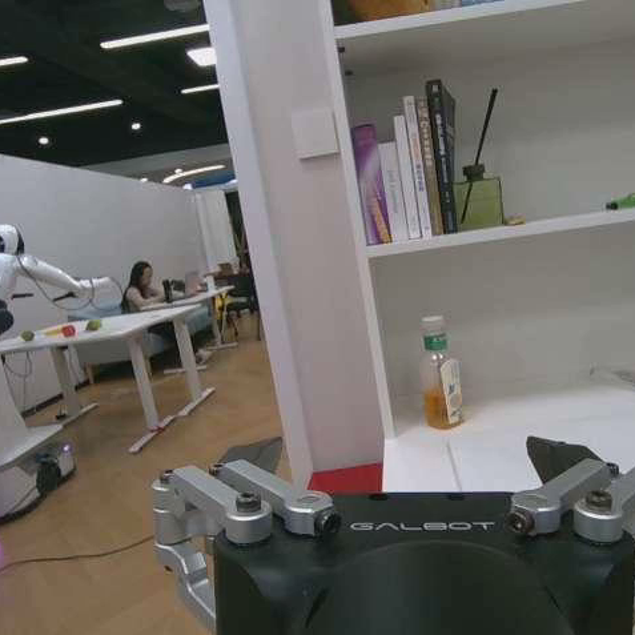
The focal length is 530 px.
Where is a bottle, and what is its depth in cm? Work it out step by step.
Position in the image: (439, 372)
Edges: (434, 315), (445, 428)
Span in pixels = sqrt((445 - 434)**2 + (428 - 315)**2) = 114 px
True span ~ 20.6 cm
Depth = focal length * true span / span in pixels = 530 * 20.6 / 114 = 95.8 cm
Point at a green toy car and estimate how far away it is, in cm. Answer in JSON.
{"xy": [633, 200], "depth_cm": 93.1}
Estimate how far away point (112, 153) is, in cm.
604.0
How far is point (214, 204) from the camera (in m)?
5.698
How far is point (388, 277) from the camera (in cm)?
113.0
